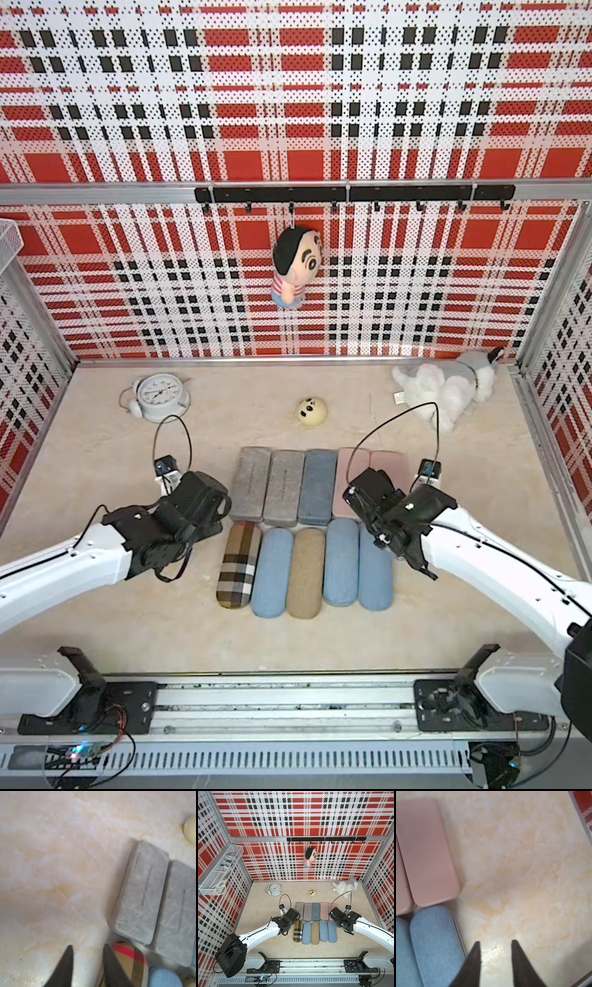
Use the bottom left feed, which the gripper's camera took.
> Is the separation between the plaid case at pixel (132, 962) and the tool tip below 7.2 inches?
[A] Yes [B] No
A
